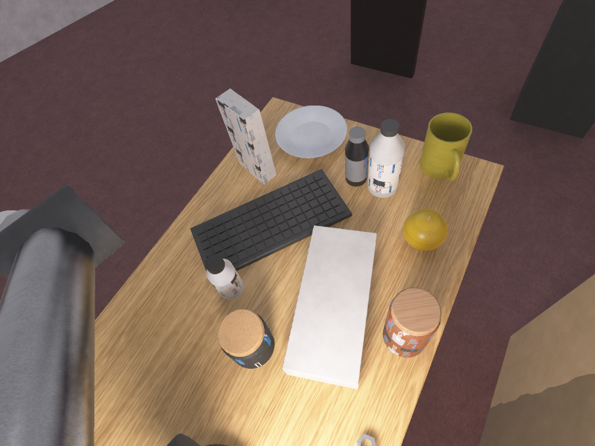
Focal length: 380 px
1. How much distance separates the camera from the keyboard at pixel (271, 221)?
about 75.4cm
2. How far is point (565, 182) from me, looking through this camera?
about 170.5cm
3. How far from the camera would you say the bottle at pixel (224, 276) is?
about 62.9cm
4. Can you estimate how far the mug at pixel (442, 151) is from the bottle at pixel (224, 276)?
about 45.9cm
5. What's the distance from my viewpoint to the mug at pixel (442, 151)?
about 71.2cm
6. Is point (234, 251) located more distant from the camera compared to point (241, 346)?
yep
